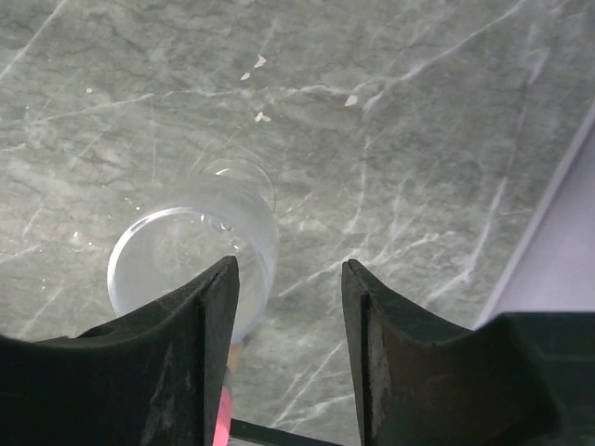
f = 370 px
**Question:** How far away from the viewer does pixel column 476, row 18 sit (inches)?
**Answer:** 11.3 in

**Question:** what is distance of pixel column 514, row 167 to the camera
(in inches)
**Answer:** 12.6 in

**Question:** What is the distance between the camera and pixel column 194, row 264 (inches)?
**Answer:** 12.4 in

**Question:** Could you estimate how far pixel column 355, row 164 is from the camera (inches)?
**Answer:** 12.1 in

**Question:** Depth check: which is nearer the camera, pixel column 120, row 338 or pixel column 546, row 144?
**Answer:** Pixel column 120, row 338

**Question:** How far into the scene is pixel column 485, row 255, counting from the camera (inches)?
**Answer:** 13.4 in

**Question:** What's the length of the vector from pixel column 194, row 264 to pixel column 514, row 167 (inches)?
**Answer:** 11.5 in

